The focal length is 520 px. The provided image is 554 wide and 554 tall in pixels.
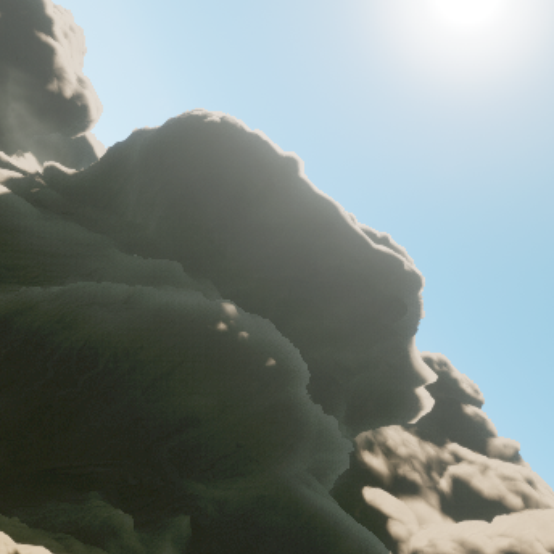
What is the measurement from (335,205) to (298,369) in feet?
79.4

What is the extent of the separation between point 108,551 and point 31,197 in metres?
43.3

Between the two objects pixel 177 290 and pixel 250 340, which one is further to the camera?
pixel 177 290

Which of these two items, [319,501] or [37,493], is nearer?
[37,493]

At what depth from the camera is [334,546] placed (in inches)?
1412

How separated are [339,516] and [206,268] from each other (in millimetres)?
27430

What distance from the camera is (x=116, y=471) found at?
36.2 m

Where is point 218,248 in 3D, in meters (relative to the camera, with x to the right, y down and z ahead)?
(-5.82, -3.01, 54.11)

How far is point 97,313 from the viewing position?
114 feet

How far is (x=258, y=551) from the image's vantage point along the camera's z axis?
3400 cm

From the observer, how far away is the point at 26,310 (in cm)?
3609

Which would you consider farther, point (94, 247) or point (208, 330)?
point (94, 247)

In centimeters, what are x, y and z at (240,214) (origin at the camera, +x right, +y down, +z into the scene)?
(-369, -681, 5640)

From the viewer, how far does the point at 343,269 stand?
55.4m

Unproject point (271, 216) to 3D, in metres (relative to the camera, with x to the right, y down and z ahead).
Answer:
(-0.40, -6.82, 57.64)

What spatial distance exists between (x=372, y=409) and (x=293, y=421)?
34.3 m

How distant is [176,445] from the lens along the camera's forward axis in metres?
33.8

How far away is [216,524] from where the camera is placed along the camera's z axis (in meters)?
34.7

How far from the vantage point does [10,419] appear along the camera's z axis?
3175 centimetres

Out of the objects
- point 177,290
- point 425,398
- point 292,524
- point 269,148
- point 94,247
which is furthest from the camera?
point 425,398

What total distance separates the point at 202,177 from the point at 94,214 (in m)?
12.9

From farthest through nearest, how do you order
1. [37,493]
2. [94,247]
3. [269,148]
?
[269,148] → [94,247] → [37,493]

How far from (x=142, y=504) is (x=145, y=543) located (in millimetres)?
5620
